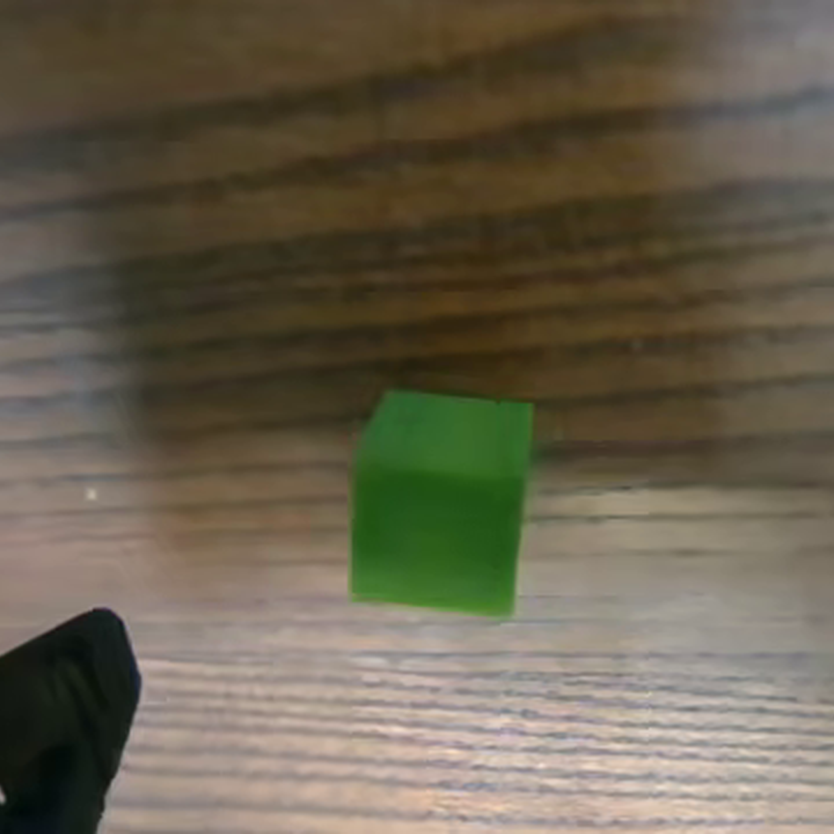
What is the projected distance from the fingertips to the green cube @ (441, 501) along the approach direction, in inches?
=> About 0.7 in
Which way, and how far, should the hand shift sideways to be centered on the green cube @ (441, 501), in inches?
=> Left: 0.3 in
